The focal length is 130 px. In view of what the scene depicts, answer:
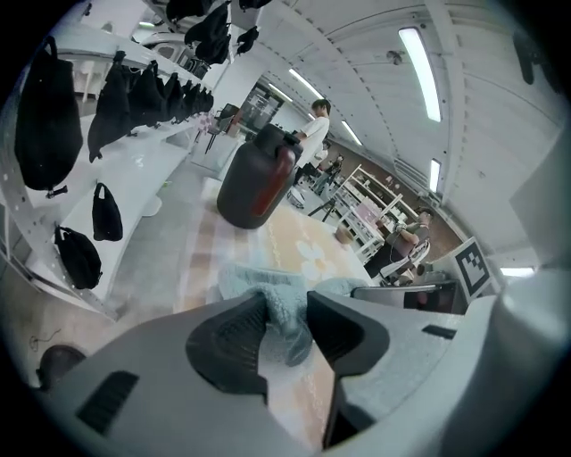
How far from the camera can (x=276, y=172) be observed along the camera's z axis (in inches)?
7.08

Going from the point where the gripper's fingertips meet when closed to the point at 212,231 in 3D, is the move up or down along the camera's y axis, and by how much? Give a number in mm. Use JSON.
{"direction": "up", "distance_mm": 42}

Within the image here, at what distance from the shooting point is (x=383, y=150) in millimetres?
3693

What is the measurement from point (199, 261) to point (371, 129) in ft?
16.614

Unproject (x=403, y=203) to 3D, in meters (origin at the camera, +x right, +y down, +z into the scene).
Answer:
(3.577, -0.704, 3.310)

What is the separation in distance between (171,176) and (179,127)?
703 millimetres

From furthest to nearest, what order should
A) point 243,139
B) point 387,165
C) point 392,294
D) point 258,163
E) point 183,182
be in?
point 387,165 > point 243,139 > point 183,182 > point 258,163 > point 392,294

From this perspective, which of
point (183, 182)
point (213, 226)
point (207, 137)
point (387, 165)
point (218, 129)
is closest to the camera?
point (213, 226)

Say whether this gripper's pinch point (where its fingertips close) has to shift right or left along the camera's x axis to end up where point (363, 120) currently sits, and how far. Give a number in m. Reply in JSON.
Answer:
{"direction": "right", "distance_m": 2.286}

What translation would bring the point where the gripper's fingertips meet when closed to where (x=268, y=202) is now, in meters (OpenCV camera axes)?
(-0.036, -0.090, 0.094)

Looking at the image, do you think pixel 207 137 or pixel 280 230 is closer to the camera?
pixel 280 230

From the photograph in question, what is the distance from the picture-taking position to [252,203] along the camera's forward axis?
0.257 meters

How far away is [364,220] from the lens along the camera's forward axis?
2220 mm

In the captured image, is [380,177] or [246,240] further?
[380,177]

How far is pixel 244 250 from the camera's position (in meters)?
0.266

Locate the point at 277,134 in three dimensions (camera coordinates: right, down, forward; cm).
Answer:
(-1.6, -15.8, 20.5)

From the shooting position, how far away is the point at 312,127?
1.395m

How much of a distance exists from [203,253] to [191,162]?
2.215 m

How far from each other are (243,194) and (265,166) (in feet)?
0.224

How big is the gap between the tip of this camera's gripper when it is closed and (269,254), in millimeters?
201

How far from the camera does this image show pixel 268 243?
1.090 ft

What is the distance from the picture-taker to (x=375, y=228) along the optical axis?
232.0 centimetres

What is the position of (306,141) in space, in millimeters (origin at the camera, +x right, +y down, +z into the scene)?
(253, -1059, 1512)

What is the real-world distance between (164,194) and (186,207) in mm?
275

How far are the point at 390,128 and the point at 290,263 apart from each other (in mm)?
4282

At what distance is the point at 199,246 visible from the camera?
0.686 feet

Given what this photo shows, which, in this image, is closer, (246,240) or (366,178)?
(246,240)
